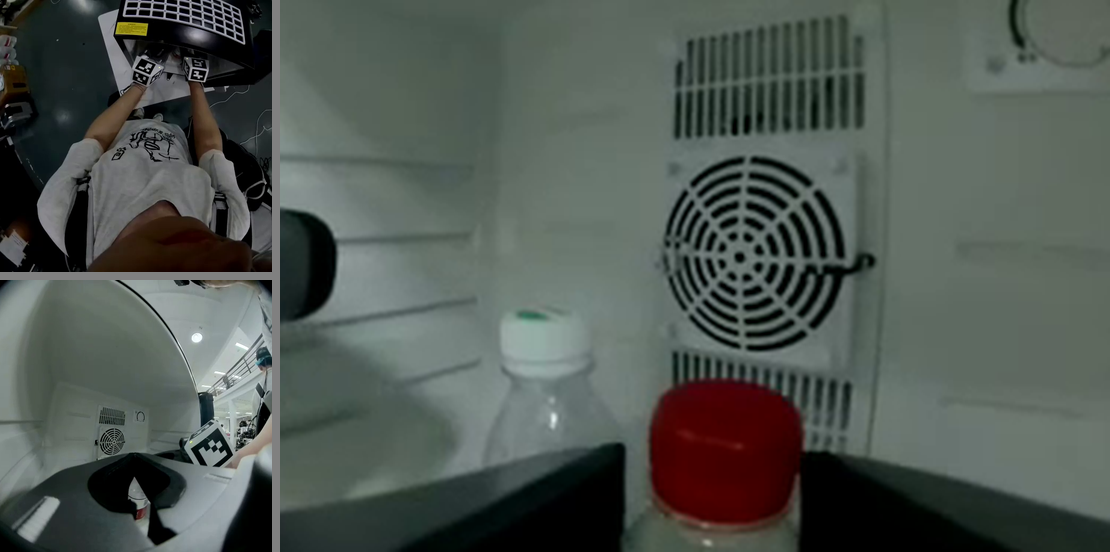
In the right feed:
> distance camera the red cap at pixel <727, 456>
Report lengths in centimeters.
It's roughly 7.4 cm from the lens.
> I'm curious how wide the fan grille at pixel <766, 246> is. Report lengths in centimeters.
It measures about 7.9 cm.
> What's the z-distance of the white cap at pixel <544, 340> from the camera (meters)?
It's roughly 0.137 m from the lens.
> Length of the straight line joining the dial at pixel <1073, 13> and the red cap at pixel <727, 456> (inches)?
Roughly 7.0 in.
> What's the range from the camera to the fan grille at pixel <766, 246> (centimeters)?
The depth is 17.2 cm.
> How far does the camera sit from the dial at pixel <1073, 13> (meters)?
Depth: 0.124 m.
